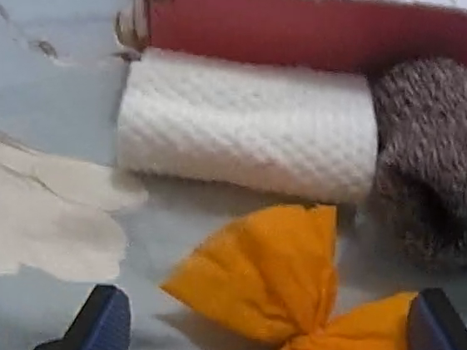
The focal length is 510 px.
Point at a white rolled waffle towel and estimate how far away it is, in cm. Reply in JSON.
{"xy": [245, 137], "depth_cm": 14.8}
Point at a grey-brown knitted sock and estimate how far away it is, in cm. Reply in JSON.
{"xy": [462, 170], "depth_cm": 12.1}
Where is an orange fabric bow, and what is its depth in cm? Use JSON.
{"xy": [312, 337], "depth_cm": 11.6}
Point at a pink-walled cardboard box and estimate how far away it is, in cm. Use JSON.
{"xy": [420, 33], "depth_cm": 15.9}
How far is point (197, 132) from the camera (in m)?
0.15
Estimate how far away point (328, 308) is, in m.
0.12
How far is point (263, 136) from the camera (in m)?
0.15
